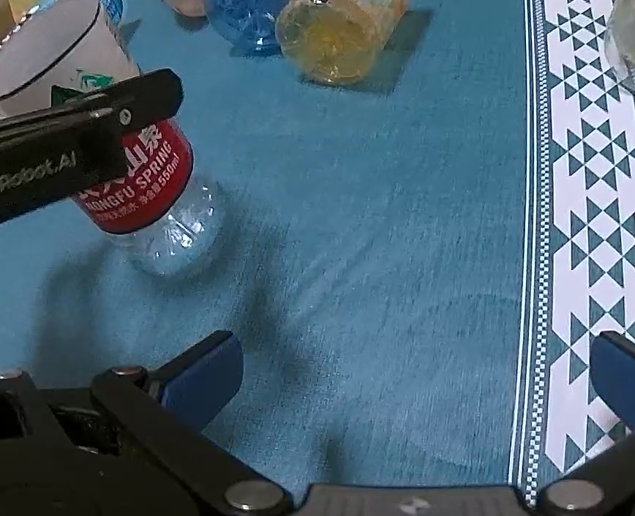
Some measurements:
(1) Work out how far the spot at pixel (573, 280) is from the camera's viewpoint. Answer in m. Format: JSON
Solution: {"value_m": 0.203}
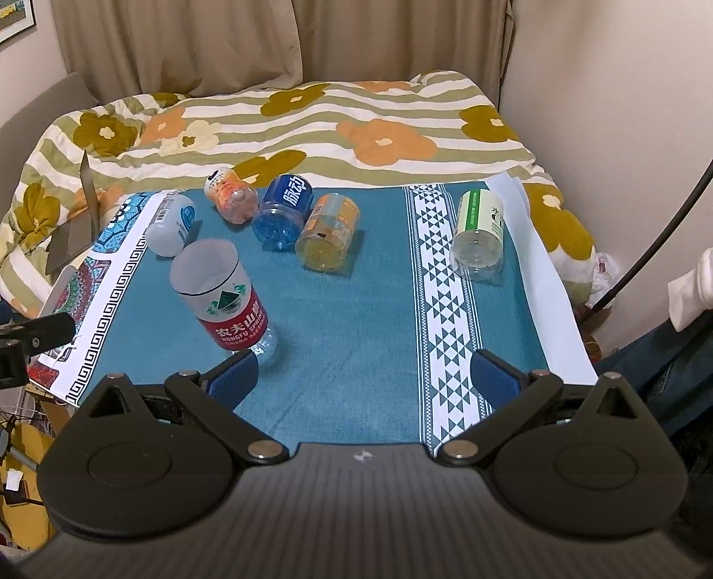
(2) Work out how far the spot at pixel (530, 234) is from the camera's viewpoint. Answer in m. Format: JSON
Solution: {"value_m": 0.362}
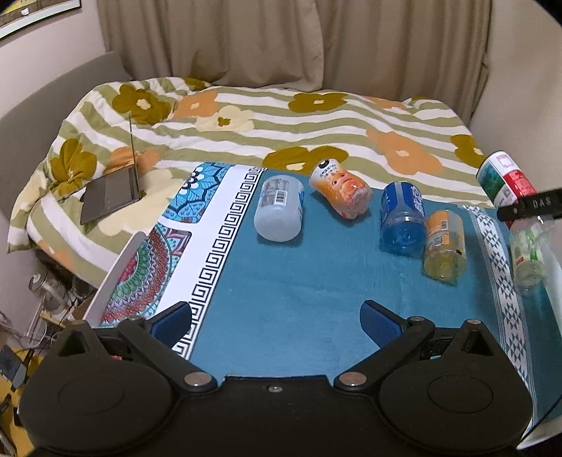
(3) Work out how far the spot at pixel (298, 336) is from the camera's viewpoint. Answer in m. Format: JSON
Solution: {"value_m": 0.277}
